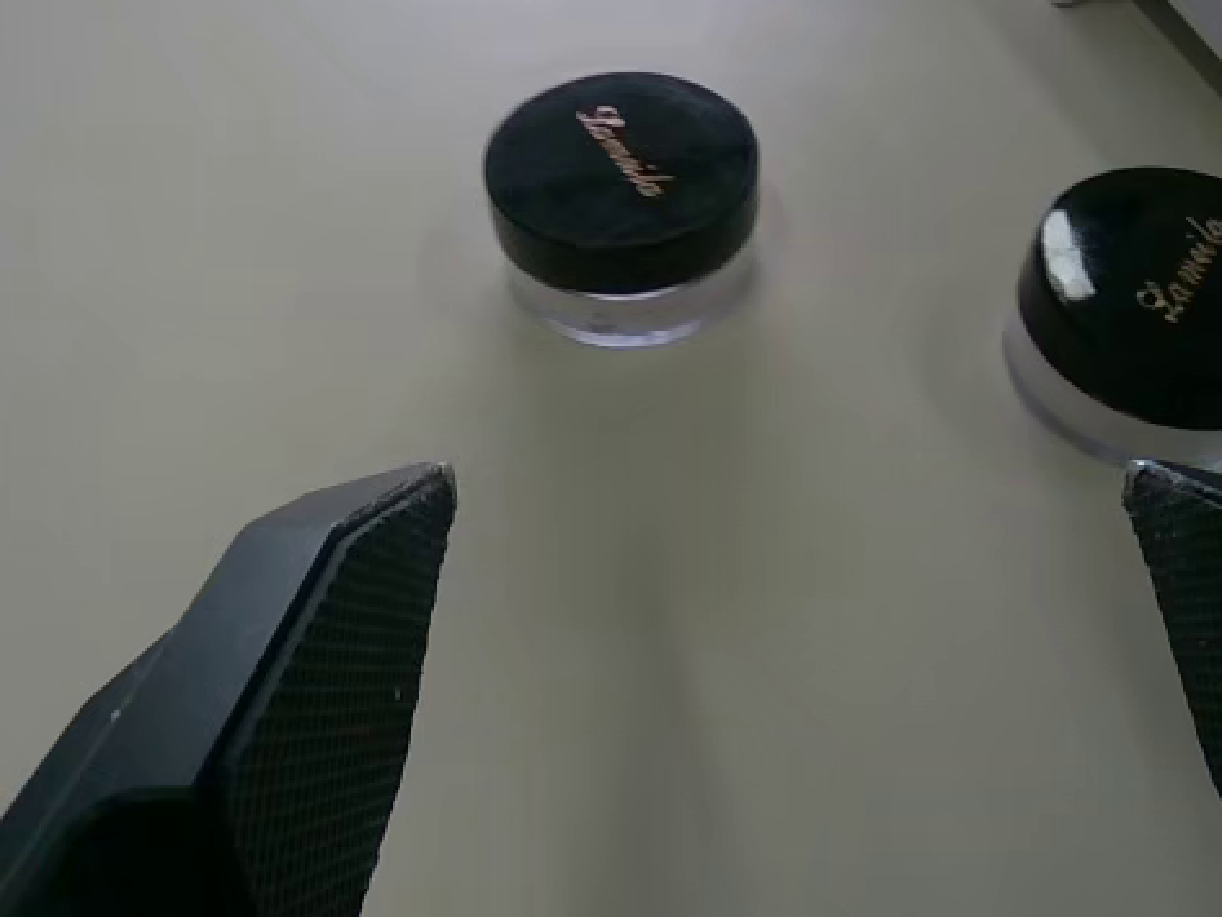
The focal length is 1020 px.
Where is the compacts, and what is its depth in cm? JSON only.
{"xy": [626, 187], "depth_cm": 18.9}
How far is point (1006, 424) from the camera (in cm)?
18.3
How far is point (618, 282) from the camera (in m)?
0.185
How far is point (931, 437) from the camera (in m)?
0.182
